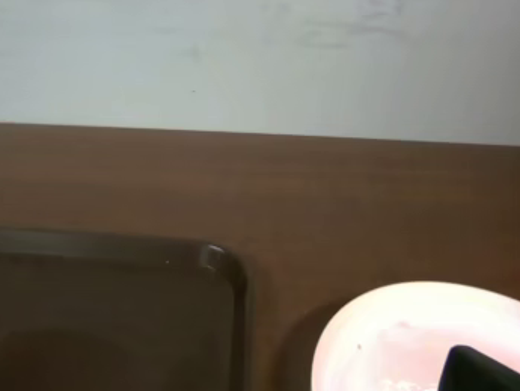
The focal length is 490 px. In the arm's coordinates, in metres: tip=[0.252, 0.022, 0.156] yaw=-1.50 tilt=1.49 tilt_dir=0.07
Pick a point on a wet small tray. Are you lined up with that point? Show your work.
Wet small tray: pixel (95, 319)
Going straight down, the gripper lands: below the picture
Gap right in the picture ≈ -0.077 m
Gap up in the picture ≈ 0.185 m
Picture right, in the arm's axes = (cos(yaw), sin(yaw)) = (cos(-1.50), sin(-1.50)) = (0.071, -0.997)
Picture up, in the arm's axes = (-sin(yaw), cos(yaw)) = (0.997, 0.071)
Move = gap right * picture right + gap up * picture up = -0.077 * (0.071, -0.997) + 0.185 * (0.997, 0.071) = (0.179, 0.090) m
Goal = tip + move = (0.252, 0.022) + (0.179, 0.090) = (0.431, 0.112) m
Length of the move = sqrt(0.179^2 + 0.090^2) = 0.200 m
Lined up (within 0.02 m)? 0.200 >= 0.02, so no
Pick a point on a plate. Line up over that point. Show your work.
Plate: pixel (386, 340)
Going straight down, the gripper lands: below the picture
Gap right in the picture ≈ 0.114 m
Gap up in the picture ≈ 0.158 m
Picture right, in the arm's axes = (cos(yaw), sin(yaw)) = (cos(-1.50), sin(-1.50)) = (0.071, -0.997)
Picture up, in the arm's axes = (-sin(yaw), cos(yaw)) = (0.997, 0.071)
Move = gap right * picture right + gap up * picture up = 0.114 * (0.071, -0.997) + 0.158 * (0.997, 0.071) = (0.166, -0.102) m
Goal = tip + move = (0.252, 0.022) + (0.166, -0.102) = (0.418, -0.080) m
Length of the move = sqrt(0.166^2 + (-0.102)^2) = 0.195 m
Lined up already (within 0.02 m)? 0.195 >= 0.02, so no
